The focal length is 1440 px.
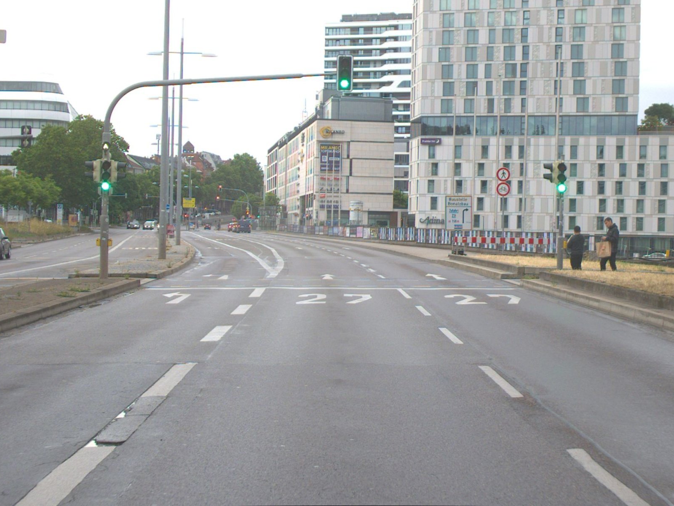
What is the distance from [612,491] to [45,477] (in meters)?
3.53

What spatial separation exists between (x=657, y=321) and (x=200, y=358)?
28.9 ft

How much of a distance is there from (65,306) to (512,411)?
14.0 m

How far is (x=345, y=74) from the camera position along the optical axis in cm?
3915

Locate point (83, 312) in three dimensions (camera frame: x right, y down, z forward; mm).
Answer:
(-4613, 1067, 26309)

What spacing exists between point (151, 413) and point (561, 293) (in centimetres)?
2143

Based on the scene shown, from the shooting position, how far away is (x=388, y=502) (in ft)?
27.3

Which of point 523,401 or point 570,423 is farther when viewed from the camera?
point 523,401

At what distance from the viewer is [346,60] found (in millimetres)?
38586

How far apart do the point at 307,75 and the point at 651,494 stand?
103 ft

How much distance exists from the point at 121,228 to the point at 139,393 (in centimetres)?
2557

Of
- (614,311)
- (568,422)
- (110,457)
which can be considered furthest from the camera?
(614,311)

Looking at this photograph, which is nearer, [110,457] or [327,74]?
[110,457]

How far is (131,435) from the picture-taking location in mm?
10863

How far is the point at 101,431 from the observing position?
11214 millimetres

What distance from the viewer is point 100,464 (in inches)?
380

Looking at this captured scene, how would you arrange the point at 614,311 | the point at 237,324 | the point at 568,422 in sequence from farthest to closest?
the point at 614,311
the point at 237,324
the point at 568,422

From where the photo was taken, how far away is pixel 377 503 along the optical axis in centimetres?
831

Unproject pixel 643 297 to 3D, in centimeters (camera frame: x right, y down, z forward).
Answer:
(559, 80, 2630)

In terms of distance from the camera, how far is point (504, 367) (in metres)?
16.2

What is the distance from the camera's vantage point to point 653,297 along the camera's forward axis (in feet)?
83.3

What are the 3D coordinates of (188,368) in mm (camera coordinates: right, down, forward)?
(-1653, 1276, 16108)
